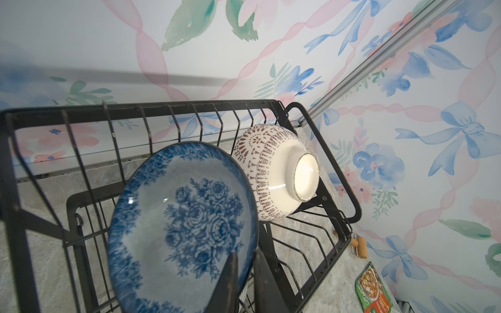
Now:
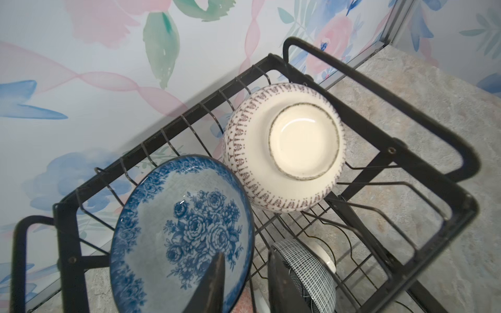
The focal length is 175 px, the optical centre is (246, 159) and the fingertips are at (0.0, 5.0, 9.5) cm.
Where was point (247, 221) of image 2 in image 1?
[251, 219]
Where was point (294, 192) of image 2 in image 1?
[286, 206]
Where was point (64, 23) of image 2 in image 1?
out of view
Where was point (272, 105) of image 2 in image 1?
[293, 145]
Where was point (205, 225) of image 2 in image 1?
[206, 214]
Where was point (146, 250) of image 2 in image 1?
[145, 233]
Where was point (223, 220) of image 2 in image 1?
[225, 212]
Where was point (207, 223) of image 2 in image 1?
[208, 212]
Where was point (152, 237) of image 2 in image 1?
[152, 220]
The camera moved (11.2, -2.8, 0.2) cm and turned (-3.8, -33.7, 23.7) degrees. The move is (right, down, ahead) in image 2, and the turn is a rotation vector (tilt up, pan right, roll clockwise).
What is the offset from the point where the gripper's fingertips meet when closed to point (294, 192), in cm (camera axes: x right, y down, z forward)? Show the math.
Match in image 1: (286, 206)
Lens distortion: small
With the camera's turn undone = (286, 206) rotated by (3.8, 33.7, -23.7) degrees = (450, 156)
Disparity in x = 450 − 294 = 156 px
Pixels from centre = 450 − 246 = 204 px
Depth = (focal length × move right − pixels from centre × move ahead) ÷ disparity = (175 × 11.2 − 204 × 0.2) ÷ 156 = (1960 − 40.8) ÷ 156 = 1919.2 ÷ 156 = 12.3 cm
Right of the camera = (x − centre x) × depth ÷ focal length = (294 − 246) × 12.3 ÷ 175 = 3.4 cm
Down from the camera = (y − centre y) × depth ÷ focal length = (192 − 159) × 12.3 ÷ 175 = 2.3 cm
From the fingertips = (right, down, depth) − fingertips = (3.4, 2.3, 12.3) − (0.0, 5.0, 9.5) = (3.4, -2.7, 2.8) cm
Between the fingers? no
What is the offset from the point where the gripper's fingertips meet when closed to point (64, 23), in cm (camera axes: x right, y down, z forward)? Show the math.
Match in image 1: out of view, so can't triangulate
Depth ≈ 17.5 cm
Right of the camera ≈ -18.2 cm
Down from the camera ≈ -12.8 cm
From the fingertips = (right, down, depth) − fingertips = (-18.2, -12.8, 17.5) − (0.0, 5.0, 9.5) = (-18.2, -17.8, 8.0) cm
Between the fingers? no
